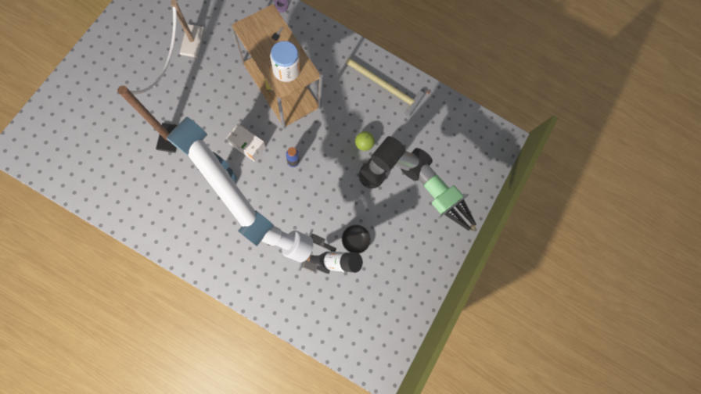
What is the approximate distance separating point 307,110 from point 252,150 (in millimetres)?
277

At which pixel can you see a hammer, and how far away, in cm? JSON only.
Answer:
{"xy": [389, 87], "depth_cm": 171.1}

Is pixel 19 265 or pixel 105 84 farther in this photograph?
pixel 19 265

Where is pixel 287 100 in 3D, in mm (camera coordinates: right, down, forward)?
(-243, -372, 1677)

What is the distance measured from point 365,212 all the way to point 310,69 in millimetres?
549

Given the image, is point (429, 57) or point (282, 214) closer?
point (282, 214)

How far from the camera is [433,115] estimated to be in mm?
1731

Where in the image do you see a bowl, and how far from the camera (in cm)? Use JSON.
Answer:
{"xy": [356, 238], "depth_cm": 160.2}

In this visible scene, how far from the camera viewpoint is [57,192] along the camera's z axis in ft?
5.063

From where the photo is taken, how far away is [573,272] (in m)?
2.543

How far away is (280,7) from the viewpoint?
1743 mm

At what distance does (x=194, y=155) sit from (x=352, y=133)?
2.307 feet

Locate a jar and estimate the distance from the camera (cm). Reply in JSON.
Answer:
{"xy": [285, 61], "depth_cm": 131.8}

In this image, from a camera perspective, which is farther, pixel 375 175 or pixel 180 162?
pixel 180 162

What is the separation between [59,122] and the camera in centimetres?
159.3

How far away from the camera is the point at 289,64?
132.0 centimetres

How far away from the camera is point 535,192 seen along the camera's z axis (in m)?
2.620

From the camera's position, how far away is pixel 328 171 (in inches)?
64.84

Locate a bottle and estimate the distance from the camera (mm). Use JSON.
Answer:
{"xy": [338, 261], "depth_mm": 1329}

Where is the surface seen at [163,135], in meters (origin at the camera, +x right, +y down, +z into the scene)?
(-0.666, -0.218, 1.547)

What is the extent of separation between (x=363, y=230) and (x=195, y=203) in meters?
0.619
